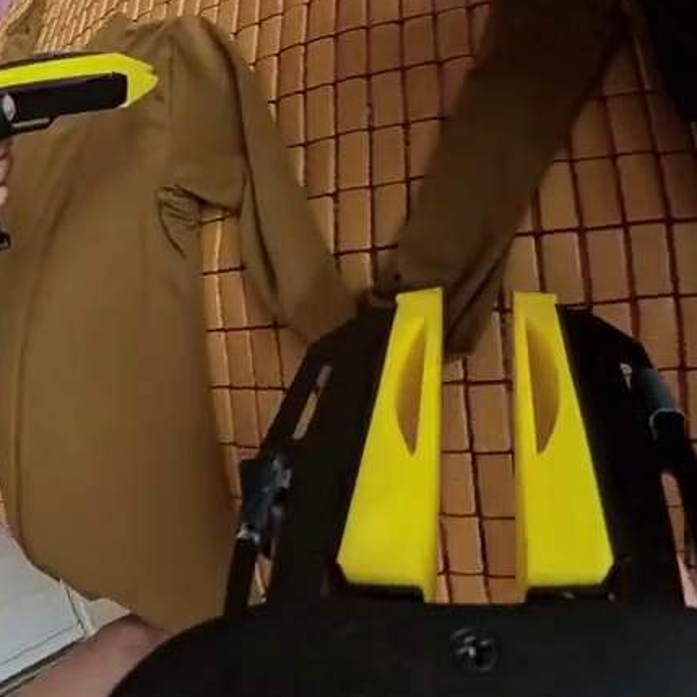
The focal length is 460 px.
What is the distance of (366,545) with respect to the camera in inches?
2.63

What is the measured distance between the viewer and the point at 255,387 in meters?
0.299

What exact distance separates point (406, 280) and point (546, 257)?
7.5 centimetres

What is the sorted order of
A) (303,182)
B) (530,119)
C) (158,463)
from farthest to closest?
1. (158,463)
2. (303,182)
3. (530,119)

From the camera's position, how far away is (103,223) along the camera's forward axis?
35.4 cm

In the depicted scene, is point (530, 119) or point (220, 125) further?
point (220, 125)

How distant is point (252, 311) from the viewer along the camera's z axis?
0.964 ft

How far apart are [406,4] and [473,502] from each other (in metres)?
0.301

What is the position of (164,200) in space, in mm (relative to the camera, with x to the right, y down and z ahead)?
(-136, -100, 314)

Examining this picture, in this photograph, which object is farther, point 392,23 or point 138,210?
point 138,210

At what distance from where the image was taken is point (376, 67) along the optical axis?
9.72 inches

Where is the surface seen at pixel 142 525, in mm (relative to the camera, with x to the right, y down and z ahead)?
(-183, 151, 374)

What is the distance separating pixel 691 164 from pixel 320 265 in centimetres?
21.0

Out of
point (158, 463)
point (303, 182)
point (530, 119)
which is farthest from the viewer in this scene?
point (158, 463)

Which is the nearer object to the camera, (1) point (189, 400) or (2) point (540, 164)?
(2) point (540, 164)

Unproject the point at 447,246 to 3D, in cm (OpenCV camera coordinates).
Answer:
(5.0, -5.3, 23.0)

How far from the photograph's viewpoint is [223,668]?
2.04 inches

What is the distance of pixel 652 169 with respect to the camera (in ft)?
0.590

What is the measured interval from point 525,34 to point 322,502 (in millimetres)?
254

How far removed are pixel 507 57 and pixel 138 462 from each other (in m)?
0.391

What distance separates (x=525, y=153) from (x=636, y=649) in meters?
0.225

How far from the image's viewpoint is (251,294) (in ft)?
0.964

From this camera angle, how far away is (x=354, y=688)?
4.7 centimetres
